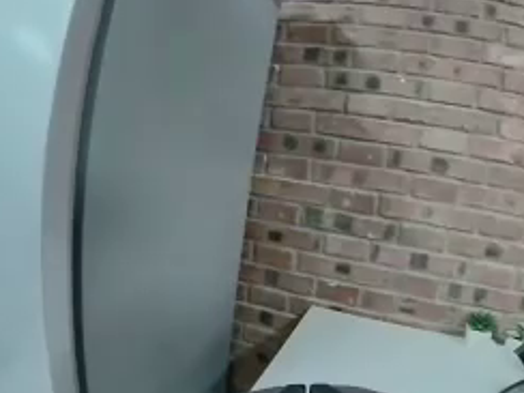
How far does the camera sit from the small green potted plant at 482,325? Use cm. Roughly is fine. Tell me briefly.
Maybe 68 cm.

